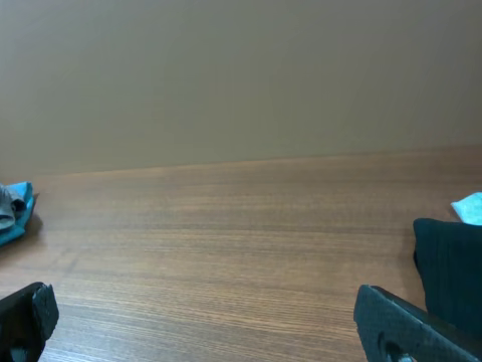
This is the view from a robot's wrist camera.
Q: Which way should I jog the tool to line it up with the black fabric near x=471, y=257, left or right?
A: right
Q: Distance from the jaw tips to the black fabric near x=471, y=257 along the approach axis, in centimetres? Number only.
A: 16.5
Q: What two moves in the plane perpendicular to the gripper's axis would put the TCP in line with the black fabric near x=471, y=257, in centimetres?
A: right: 23.8, then down: 11.3
